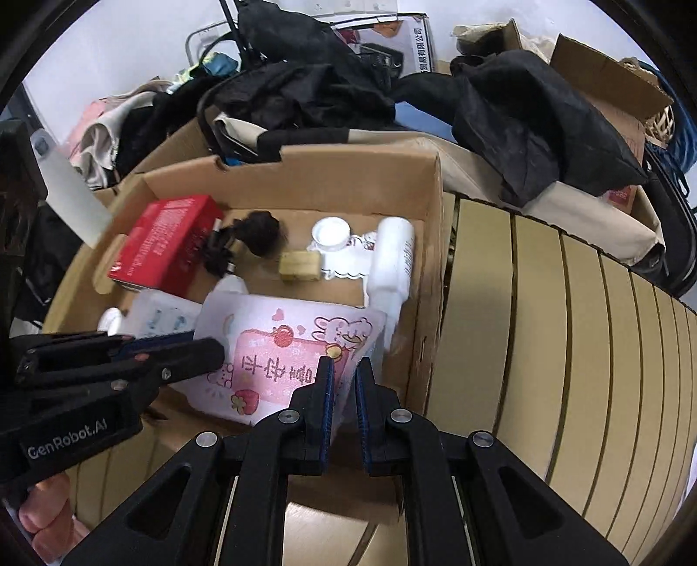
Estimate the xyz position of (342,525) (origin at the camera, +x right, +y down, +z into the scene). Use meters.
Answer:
(0.000, 0.130, 0.110)

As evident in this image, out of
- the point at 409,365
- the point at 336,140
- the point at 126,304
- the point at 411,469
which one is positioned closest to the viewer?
the point at 411,469

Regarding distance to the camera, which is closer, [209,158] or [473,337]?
[473,337]

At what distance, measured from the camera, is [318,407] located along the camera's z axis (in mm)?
85

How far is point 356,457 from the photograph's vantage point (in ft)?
0.457

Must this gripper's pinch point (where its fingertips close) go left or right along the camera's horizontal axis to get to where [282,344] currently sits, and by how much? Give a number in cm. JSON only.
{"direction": "left", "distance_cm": 3.2}

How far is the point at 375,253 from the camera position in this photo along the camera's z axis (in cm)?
18.2

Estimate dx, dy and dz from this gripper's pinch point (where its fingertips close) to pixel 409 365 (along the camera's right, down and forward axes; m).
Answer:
(0.041, 0.009, 0.034)

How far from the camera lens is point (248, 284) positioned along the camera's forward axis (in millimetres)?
210

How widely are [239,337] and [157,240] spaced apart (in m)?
0.155

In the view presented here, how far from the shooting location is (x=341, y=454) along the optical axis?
0.141m

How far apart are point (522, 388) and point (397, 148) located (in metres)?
0.192

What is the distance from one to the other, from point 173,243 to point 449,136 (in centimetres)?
44.3

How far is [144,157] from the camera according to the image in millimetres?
399

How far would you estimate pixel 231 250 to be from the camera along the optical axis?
0.229 m

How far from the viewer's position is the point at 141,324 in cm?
15.4

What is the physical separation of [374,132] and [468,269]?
0.645 feet

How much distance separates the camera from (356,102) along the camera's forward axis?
315 mm

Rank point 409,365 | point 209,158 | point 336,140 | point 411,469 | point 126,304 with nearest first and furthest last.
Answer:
1. point 411,469
2. point 409,365
3. point 209,158
4. point 126,304
5. point 336,140

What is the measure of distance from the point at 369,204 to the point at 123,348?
200 millimetres

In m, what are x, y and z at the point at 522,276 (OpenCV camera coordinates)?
(0.149, -0.016, 0.187)

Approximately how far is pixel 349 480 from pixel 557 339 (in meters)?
0.181

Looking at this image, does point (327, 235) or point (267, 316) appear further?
point (327, 235)

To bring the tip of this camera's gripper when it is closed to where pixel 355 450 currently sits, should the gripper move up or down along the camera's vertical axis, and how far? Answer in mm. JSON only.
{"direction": "down", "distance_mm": 56}

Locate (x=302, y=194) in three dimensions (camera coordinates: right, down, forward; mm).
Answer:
(-35, -87, 217)

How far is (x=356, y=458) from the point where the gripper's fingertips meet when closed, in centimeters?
6.2
